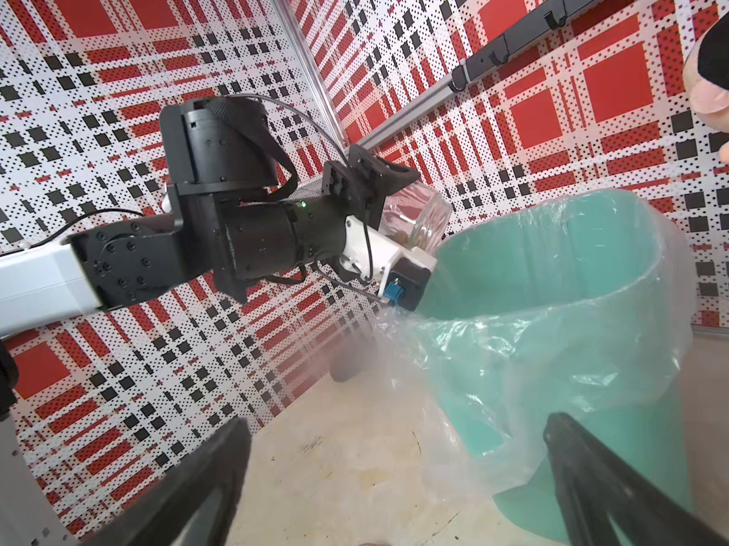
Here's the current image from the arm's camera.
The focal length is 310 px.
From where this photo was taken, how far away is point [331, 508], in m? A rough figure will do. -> About 0.46 metres from the camera.
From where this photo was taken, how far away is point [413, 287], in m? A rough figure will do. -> About 0.25 metres from the camera.
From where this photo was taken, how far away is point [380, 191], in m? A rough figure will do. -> About 0.28 metres from the camera.
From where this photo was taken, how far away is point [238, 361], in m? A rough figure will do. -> About 0.78 metres from the camera.
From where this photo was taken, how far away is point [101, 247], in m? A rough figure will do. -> About 0.23 metres from the camera.
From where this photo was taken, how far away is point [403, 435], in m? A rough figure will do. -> About 0.51 metres from the camera.
